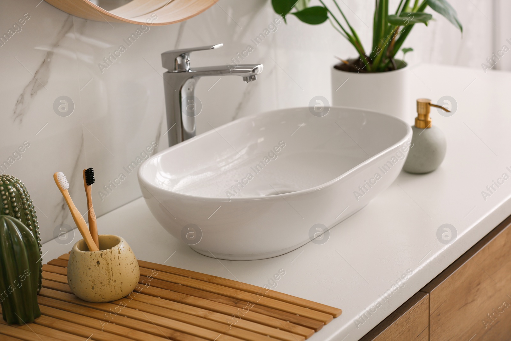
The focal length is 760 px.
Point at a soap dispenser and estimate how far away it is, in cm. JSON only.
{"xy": [425, 141], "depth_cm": 141.3}
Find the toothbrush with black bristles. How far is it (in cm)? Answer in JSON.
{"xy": [89, 203], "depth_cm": 104.4}
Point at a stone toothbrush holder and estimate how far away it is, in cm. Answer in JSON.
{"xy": [102, 270], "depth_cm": 100.7}
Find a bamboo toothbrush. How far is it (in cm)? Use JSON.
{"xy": [74, 210], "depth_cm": 102.6}
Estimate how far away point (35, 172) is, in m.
1.199
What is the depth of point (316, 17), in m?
1.564
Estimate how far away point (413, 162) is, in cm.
141.9
